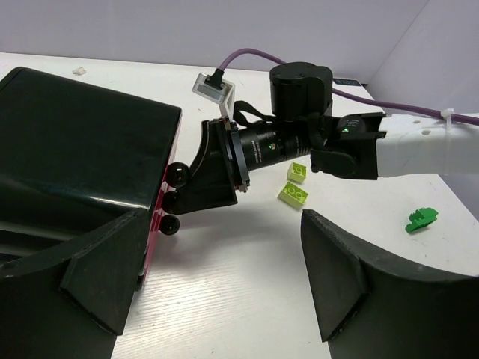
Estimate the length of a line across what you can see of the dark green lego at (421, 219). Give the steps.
Real span ≈ 3.8 cm
Opposite edges: (417, 209), (424, 227)
Span in the image = √((424 − 417)² + (227 − 209)²) = 19 px
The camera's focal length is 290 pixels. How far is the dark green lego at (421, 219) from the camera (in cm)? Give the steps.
Depth = focal length × real span ÷ span in the image = 290 × 3.8 ÷ 19 = 58.0 cm
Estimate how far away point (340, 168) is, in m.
0.344
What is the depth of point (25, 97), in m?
0.303
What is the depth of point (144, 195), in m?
0.274
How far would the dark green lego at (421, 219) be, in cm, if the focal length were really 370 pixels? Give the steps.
Depth = focal length × real span ÷ span in the image = 370 × 3.8 ÷ 19 = 74.0 cm
